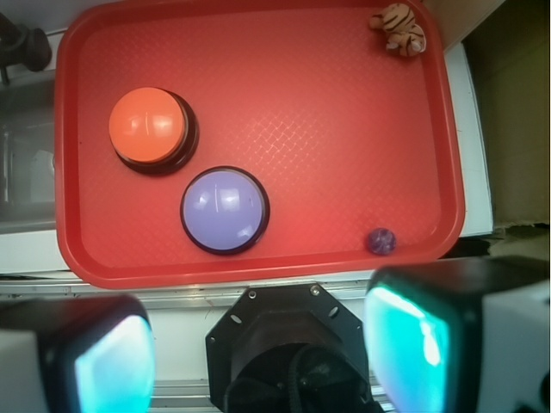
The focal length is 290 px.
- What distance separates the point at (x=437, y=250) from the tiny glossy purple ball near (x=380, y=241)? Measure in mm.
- About 67 millimetres.
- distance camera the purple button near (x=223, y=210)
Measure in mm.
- About 257 millimetres.
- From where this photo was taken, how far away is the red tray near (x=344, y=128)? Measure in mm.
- About 297 millimetres.
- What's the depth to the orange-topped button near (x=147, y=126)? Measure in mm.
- About 257 millimetres.
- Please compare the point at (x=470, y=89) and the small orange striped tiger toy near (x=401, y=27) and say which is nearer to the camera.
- The small orange striped tiger toy near (x=401, y=27).
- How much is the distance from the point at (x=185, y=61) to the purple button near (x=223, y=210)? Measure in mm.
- About 169 millimetres.
